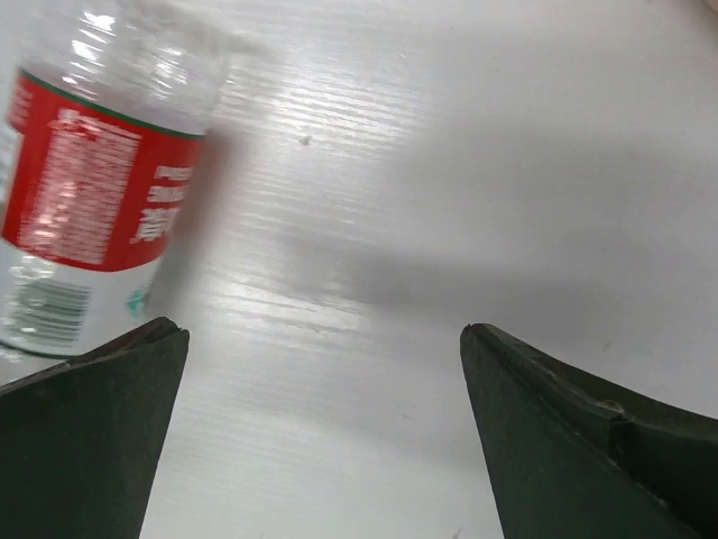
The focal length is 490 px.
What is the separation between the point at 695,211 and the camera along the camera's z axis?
190mm

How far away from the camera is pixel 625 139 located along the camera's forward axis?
18.6cm

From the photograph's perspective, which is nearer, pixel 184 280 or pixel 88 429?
pixel 88 429

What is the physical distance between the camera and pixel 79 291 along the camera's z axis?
0.156 metres

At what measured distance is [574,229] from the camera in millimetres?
196

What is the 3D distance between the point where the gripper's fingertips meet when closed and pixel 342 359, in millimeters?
73

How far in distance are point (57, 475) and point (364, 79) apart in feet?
0.540

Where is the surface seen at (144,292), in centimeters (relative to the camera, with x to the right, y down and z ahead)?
(-8.2, 0.9, 17.8)

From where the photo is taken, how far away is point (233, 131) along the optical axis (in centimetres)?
19.9

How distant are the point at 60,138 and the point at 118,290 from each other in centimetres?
5.4

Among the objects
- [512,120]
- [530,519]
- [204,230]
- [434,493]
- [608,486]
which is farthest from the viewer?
[434,493]

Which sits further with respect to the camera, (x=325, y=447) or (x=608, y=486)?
(x=325, y=447)

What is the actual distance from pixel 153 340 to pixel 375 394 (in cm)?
12.3

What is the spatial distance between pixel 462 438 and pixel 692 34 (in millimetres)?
180

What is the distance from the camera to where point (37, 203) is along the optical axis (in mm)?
144

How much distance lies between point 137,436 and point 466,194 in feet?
0.477

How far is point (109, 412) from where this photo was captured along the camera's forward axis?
96 mm

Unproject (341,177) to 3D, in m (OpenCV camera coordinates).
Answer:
(-0.007, -0.038, 0.199)

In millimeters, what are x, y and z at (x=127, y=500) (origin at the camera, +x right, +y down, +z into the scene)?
(-52, 52, 106)

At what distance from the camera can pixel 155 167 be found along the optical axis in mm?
156

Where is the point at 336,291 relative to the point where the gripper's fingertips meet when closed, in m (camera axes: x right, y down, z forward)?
(0.001, -0.008, 0.062)

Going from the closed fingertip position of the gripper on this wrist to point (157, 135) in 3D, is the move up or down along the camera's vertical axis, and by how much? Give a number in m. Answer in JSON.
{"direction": "up", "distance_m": 0.061}

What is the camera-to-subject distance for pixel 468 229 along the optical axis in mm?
200

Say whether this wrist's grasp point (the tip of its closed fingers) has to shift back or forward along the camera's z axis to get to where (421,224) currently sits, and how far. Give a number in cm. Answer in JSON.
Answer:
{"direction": "forward", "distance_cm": 5.2}

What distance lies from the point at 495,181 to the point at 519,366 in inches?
4.14

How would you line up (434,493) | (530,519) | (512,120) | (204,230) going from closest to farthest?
(530,519) < (512,120) < (204,230) < (434,493)

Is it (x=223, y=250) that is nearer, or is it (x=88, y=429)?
(x=88, y=429)
